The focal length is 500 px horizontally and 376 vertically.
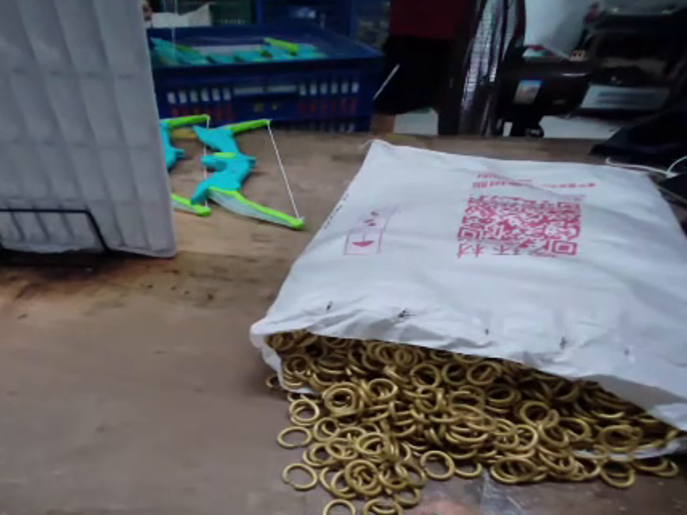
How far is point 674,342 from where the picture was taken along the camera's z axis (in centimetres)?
45.7

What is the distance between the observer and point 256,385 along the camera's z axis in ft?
1.54

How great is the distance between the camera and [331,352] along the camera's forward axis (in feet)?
1.56

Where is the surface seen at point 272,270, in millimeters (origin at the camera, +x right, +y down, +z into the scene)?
(-98, 23, 687)

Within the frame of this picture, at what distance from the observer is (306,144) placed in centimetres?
117.2

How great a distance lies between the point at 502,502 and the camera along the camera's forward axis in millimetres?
361

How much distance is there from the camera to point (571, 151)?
118.7 cm

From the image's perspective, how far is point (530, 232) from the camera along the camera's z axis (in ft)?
2.25

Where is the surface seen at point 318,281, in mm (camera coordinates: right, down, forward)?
(-26, 32, 507)

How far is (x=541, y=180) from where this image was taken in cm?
98.7

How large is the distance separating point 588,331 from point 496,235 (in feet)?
0.87

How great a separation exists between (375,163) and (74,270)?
1.857ft

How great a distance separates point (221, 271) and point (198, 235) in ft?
0.41

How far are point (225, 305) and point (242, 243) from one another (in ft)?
0.60

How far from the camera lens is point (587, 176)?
1.01 meters

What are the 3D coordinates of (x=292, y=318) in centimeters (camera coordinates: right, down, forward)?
(-4.6, 7.1, 43.9)

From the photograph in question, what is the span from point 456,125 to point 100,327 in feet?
3.40
